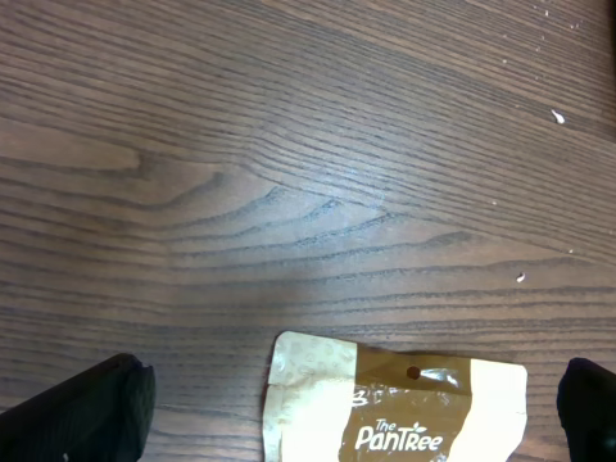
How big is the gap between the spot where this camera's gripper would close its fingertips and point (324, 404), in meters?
0.128

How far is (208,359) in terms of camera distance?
0.714 ft

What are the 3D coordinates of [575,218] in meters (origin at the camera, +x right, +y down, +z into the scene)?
(0.177, -0.008, 0.258)

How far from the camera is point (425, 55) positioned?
0.235m

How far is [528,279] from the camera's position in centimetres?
25.3

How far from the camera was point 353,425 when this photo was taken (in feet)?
0.699

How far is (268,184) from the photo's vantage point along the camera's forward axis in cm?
22.1

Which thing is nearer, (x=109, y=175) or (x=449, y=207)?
(x=109, y=175)

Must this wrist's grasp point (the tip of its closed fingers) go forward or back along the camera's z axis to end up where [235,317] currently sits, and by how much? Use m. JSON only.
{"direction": "forward", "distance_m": 0.125}

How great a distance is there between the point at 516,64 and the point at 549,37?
0.032 metres

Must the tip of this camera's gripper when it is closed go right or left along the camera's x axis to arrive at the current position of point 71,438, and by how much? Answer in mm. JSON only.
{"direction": "left", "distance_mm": 48}

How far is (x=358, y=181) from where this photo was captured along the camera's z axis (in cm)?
23.0

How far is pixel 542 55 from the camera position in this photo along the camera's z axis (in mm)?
250

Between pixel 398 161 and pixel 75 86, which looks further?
pixel 398 161

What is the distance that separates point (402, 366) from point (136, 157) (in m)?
0.176

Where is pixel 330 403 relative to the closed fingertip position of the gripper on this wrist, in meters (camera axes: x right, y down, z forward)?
(0.004, 0.054, 0.116)

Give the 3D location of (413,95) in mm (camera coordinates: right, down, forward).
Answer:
(61, -78, 234)

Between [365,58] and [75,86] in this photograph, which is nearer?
[75,86]

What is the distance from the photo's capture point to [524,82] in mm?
248

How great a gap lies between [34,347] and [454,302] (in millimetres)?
218

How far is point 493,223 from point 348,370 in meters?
0.124

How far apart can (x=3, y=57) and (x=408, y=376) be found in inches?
9.80

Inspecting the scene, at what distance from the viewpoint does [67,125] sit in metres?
0.203

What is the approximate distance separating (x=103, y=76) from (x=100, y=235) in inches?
2.95

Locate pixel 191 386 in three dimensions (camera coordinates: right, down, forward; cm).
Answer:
(-5.8, 7.9, 21.7)
